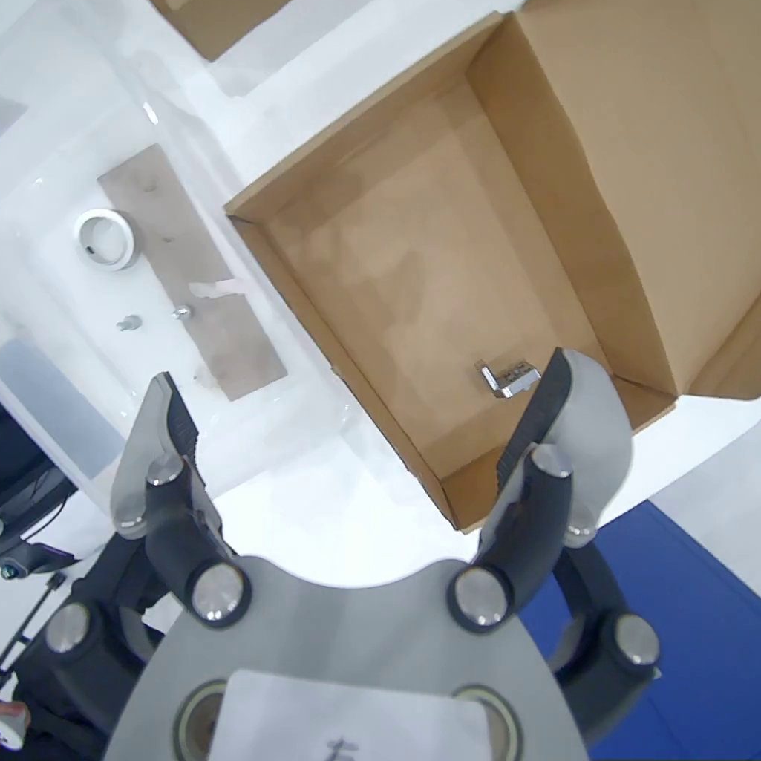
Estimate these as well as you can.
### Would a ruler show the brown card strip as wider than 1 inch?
yep

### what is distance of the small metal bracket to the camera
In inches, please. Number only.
12.6

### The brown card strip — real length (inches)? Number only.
8.6

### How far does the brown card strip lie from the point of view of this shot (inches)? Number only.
12.4

